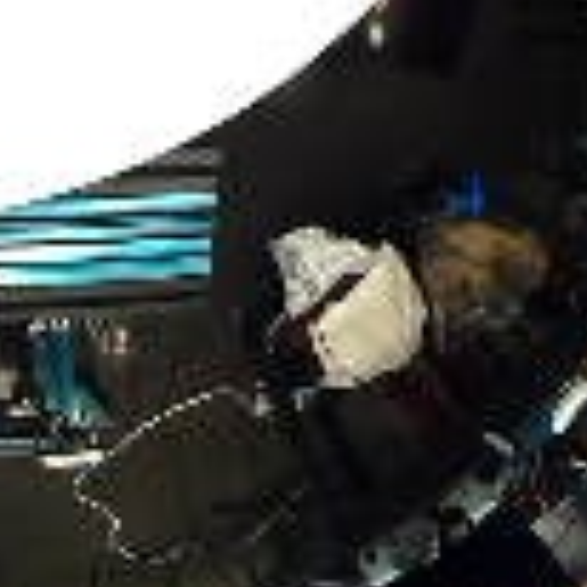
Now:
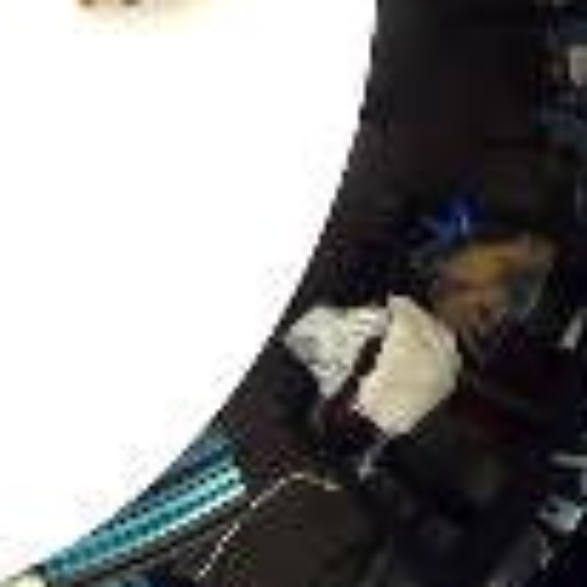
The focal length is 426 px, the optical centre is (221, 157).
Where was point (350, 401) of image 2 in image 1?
[310, 324]
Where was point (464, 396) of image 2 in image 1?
[410, 380]
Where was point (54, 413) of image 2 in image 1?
[108, 30]
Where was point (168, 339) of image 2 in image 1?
[226, 12]
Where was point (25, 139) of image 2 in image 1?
out of view
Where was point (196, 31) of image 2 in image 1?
out of view
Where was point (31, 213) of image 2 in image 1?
out of view
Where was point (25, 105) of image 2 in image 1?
out of view
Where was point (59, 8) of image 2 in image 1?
out of view
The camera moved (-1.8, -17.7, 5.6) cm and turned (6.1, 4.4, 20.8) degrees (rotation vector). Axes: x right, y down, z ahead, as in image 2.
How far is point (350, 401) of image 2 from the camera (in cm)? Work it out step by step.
In image 1: (310, 324)
Lens distortion: too large to triangulate
Depth ≈ 97.8 cm
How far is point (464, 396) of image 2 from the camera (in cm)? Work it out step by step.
In image 1: (410, 380)
Lens distortion: too large to triangulate
Depth ≈ 126.2 cm
